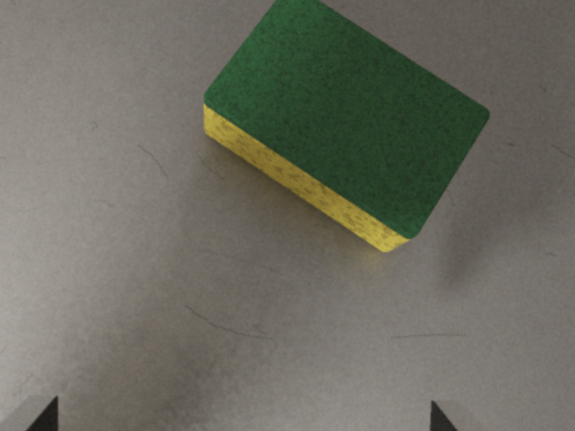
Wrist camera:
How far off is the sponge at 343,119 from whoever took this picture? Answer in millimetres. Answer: 232 millimetres
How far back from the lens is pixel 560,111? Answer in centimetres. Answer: 28.8 centimetres
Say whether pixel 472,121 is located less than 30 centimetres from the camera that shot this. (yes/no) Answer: yes
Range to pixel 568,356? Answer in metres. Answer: 0.261 metres
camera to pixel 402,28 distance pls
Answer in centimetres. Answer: 28.8 centimetres
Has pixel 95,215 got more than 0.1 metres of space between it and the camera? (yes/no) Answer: yes
